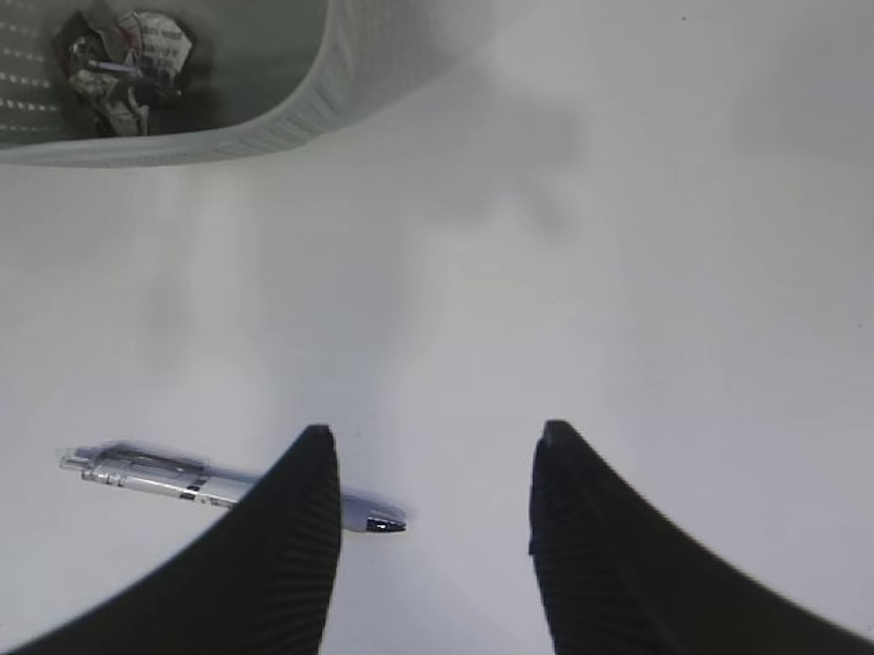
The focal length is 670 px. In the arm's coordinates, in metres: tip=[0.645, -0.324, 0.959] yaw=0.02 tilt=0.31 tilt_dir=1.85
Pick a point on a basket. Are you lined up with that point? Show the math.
Basket: pixel (271, 64)
Spot straight below the gripper: (457, 310)
Gap right in the image ≈ -0.079 m
Gap up in the image ≈ 0.103 m
Image right, in the arm's axes = (cos(yaw), sin(yaw)) = (cos(0.02), sin(0.02)) = (1.000, 0.020)
Image up, in the arm's axes = (-sin(yaw), cos(yaw)) = (-0.020, 1.000)
Move = gap right * image right + gap up * image up = -0.079 * (1.000, 0.020) + 0.103 * (-0.020, 1.000) = (-0.081, 0.101) m
New position = tip + move = (0.645, -0.324) + (-0.081, 0.101) = (0.564, -0.223) m
Distance to move = sqrt((-0.081)^2 + 0.101^2) = 0.129 m
Lined up (within 0.02 m)? 0.129 >= 0.02, so no
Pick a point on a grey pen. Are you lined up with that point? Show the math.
Grey pen: pixel (134, 467)
Spot straight below the gripper: (457, 310)
Gap right in the image ≈ -0.137 m
Gap up in the image ≈ -0.066 m
Image right, in the arm's axes = (cos(yaw), sin(yaw)) = (cos(0.02), sin(0.02)) = (1.000, 0.020)
Image up, in the arm's axes = (-sin(yaw), cos(yaw)) = (-0.020, 1.000)
Move = gap right * image right + gap up * image up = -0.137 * (1.000, 0.020) + (-0.066) * (-0.020, 1.000) = (-0.136, -0.069) m
New position = tip + move = (0.645, -0.324) + (-0.136, -0.069) = (0.509, -0.393) m
Distance to move = sqrt((-0.136)^2 + (-0.069)^2) = 0.153 m
Lined up (within 0.02 m)? 0.153 >= 0.02, so no
